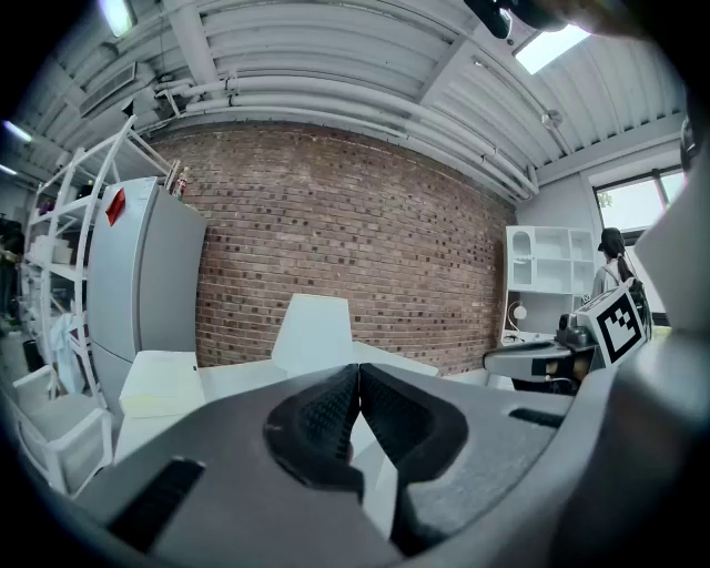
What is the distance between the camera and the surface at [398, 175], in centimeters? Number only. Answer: 139.7
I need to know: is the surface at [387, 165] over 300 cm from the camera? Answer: Nope.
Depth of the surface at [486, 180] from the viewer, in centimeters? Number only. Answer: 161.6
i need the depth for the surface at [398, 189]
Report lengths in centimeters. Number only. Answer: 138.8
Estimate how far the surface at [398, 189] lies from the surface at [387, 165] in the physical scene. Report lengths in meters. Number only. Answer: 0.260
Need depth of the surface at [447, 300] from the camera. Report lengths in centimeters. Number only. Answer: 147.6
